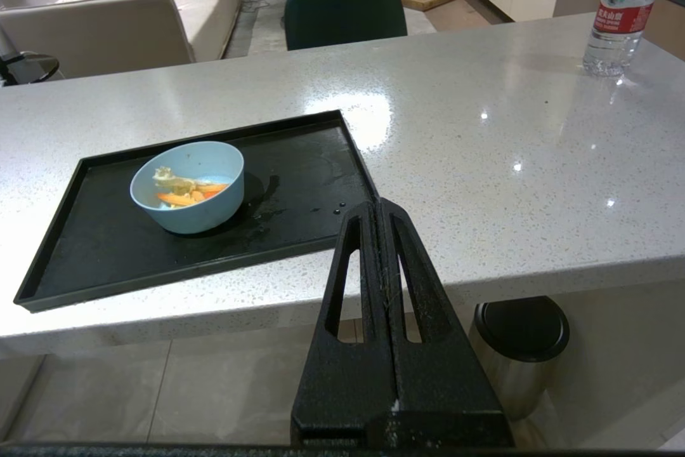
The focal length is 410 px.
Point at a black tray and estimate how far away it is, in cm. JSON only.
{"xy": [94, 266], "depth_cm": 40.6}
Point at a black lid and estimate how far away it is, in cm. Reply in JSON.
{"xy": [521, 343], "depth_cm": 90.8}
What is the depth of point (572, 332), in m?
0.982
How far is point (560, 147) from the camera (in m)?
0.501
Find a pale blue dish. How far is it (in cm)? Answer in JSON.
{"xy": [188, 186], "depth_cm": 45.7}
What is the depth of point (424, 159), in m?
0.498
